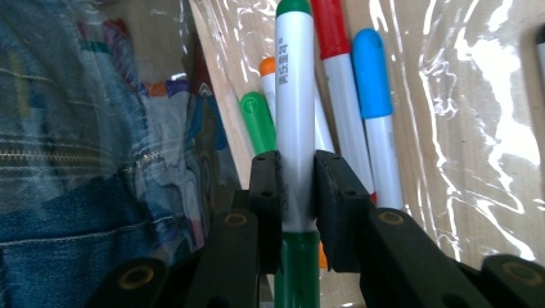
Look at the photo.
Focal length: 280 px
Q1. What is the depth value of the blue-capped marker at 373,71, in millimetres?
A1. Close to 149 millimetres.

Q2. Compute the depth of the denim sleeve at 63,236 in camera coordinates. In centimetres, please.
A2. Roughly 17.4 centimetres.

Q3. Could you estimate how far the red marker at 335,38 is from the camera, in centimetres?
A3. 15.1 centimetres from the camera.

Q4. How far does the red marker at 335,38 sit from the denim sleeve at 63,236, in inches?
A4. 8.0 inches

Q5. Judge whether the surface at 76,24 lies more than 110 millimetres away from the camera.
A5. yes

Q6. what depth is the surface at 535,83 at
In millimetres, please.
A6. The surface at 535,83 sits about 147 millimetres away.

